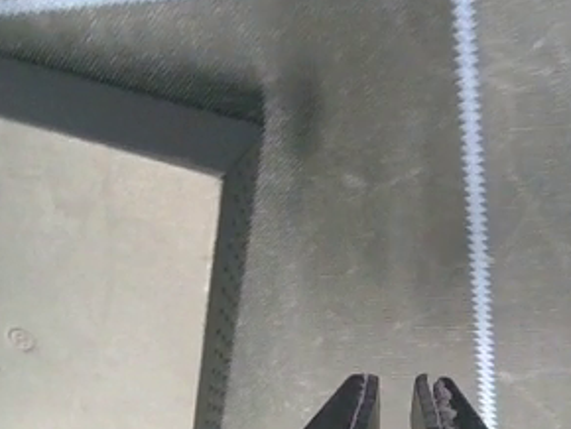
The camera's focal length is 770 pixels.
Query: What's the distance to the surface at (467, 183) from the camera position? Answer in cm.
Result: I'd say 14.5 cm.
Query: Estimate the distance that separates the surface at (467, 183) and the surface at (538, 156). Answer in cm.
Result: ~1.4 cm
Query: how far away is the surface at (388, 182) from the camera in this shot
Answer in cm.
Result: Roughly 14.9 cm from the viewpoint.
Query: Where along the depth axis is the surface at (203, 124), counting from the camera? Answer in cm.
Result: The surface at (203, 124) sits about 14.5 cm away.
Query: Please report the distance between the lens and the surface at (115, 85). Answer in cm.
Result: Around 15.4 cm.
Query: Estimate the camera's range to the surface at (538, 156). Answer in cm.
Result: Its depth is about 13.8 cm.
